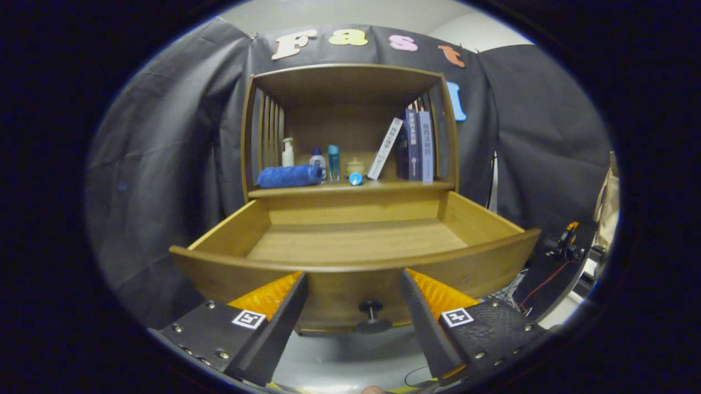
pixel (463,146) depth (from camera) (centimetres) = 82
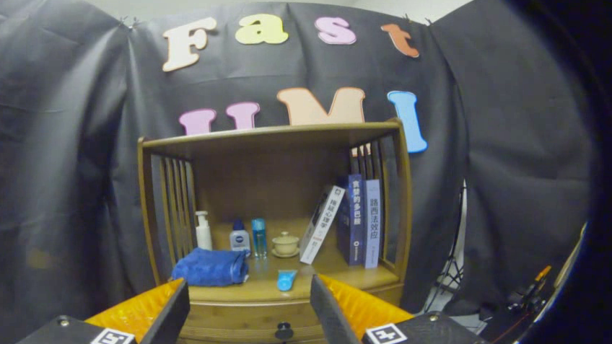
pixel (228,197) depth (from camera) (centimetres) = 75
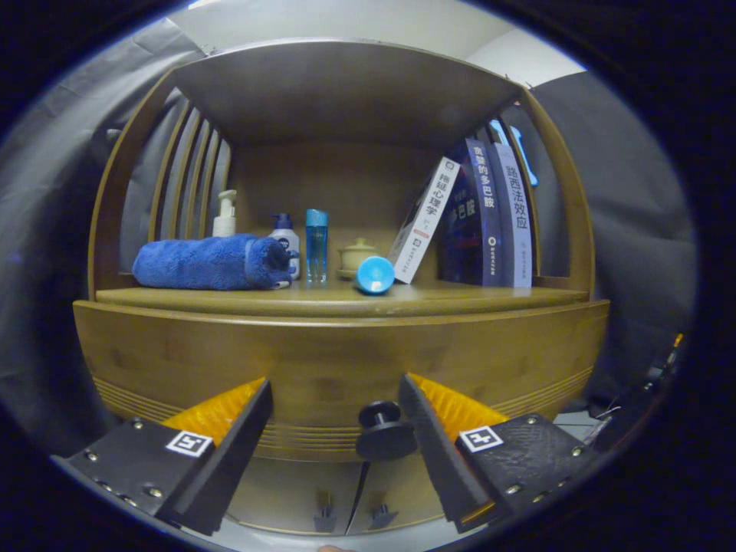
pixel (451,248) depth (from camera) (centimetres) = 45
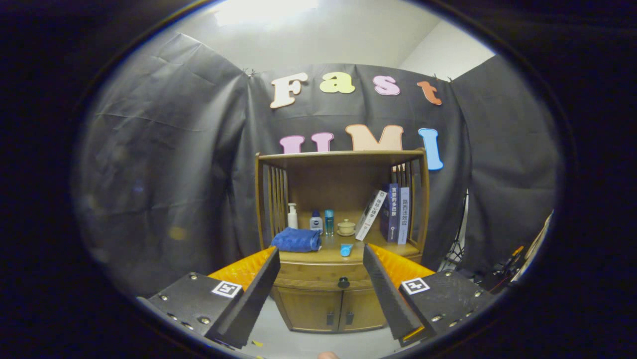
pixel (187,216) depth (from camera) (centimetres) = 50
